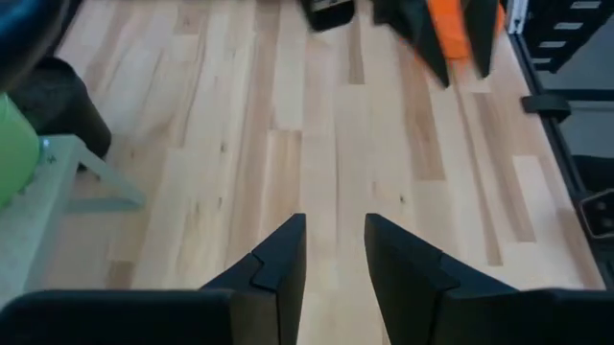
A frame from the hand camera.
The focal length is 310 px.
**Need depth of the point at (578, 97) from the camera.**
The distance from the camera to the point at (578, 97) is 1.501 m.

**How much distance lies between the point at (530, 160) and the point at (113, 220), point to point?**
From the point at (530, 160) to the point at (113, 220) it is 0.514 m.

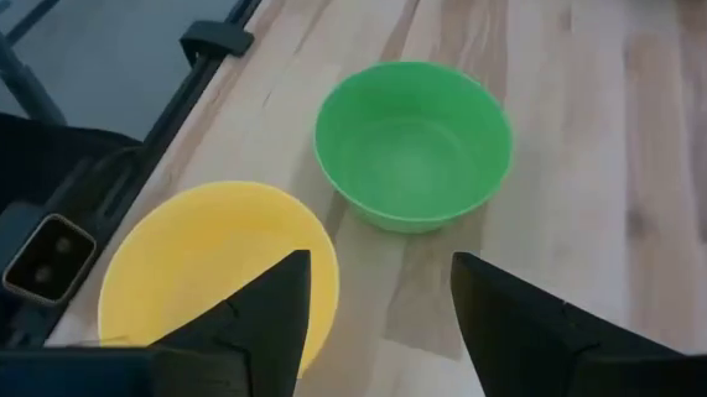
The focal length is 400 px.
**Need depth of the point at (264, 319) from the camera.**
The distance from the camera to the point at (264, 319) is 0.067 m.

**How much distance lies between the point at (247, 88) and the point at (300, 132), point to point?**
From the point at (247, 88) to the point at (300, 132) it is 0.065 m.

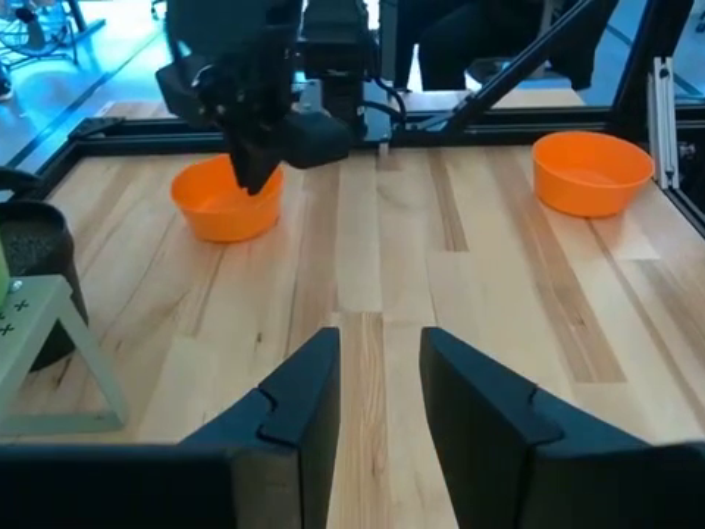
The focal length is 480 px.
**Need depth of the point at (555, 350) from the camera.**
The distance from the camera to the point at (555, 350) is 0.377 m.

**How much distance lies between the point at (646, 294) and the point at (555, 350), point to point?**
From the point at (646, 294) to the point at (555, 350) it is 0.115 m.

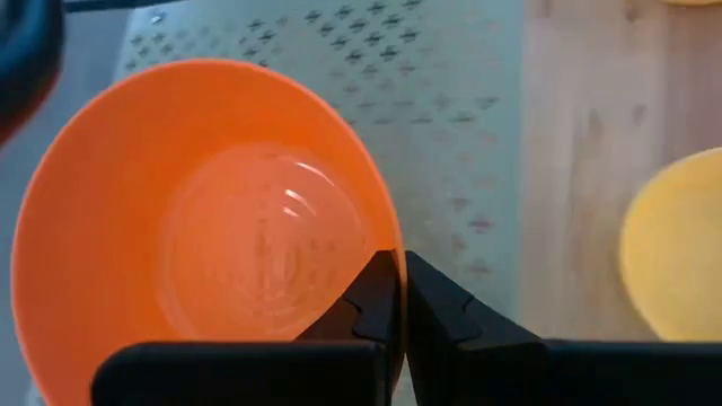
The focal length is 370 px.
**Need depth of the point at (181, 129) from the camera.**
The distance from the camera to the point at (181, 129) is 0.134 m.

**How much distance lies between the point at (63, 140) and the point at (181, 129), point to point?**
From the point at (63, 140) to the point at (181, 129) it is 0.036 m.

